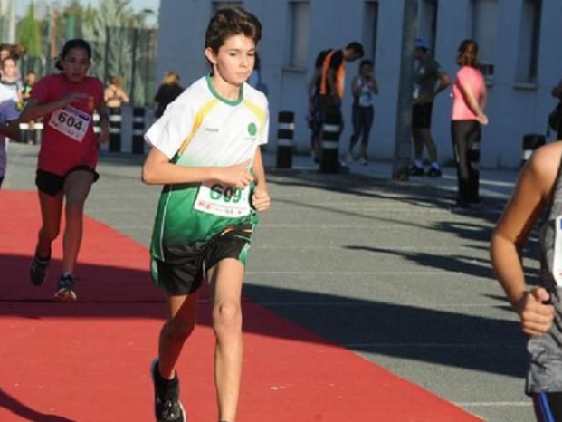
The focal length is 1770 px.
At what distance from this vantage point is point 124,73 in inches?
2314

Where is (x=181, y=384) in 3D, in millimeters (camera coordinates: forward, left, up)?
(9456, 533, -928)

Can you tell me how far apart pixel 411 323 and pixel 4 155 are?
11.2ft

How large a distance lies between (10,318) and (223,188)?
4677mm

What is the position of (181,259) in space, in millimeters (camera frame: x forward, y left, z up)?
(7417, 418, -203)

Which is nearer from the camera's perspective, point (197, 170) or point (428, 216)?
point (197, 170)

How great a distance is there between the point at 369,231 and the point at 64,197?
650cm

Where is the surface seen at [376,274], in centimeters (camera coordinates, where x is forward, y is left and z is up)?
(1500, -81, -54)

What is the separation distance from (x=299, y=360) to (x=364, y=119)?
20415 millimetres

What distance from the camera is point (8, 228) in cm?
1795

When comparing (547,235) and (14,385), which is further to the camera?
(14,385)

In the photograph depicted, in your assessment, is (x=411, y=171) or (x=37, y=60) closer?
(x=411, y=171)

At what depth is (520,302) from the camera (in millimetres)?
4714

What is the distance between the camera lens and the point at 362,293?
44.9 feet

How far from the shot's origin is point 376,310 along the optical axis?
12.8 m

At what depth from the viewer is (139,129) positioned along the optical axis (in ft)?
123

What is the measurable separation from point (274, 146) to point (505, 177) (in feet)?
49.1

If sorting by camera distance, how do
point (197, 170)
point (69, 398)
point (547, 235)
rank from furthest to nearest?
1. point (69, 398)
2. point (197, 170)
3. point (547, 235)

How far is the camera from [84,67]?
12.2m

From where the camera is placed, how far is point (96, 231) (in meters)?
18.1

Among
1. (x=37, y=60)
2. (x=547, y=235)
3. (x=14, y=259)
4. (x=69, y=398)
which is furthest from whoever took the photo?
(x=37, y=60)

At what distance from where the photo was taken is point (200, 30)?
50664mm

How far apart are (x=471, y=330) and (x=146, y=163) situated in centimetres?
500
